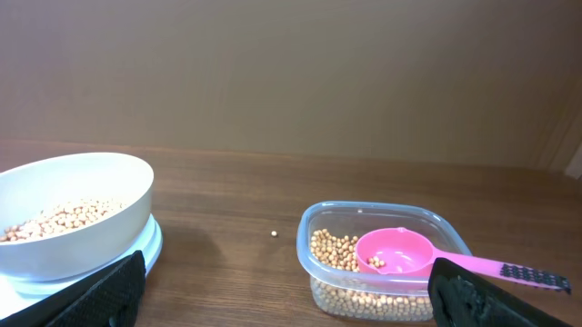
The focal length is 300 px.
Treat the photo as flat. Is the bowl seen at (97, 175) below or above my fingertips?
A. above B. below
A
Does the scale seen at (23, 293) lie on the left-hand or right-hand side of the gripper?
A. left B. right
A
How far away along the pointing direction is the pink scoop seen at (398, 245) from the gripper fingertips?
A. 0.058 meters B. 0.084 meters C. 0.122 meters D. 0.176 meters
D
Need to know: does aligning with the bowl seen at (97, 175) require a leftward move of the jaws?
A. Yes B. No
A
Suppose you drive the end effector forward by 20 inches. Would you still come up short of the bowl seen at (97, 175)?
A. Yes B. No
B
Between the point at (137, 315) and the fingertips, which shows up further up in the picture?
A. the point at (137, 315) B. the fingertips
B
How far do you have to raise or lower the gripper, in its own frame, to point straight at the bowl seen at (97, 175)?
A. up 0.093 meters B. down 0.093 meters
B
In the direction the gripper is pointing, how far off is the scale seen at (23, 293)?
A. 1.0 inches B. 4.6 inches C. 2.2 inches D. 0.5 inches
B
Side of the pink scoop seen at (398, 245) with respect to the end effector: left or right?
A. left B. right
B
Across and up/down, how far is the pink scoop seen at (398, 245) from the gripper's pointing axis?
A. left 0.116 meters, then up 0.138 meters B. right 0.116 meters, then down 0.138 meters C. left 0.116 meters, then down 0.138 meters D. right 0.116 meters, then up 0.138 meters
B
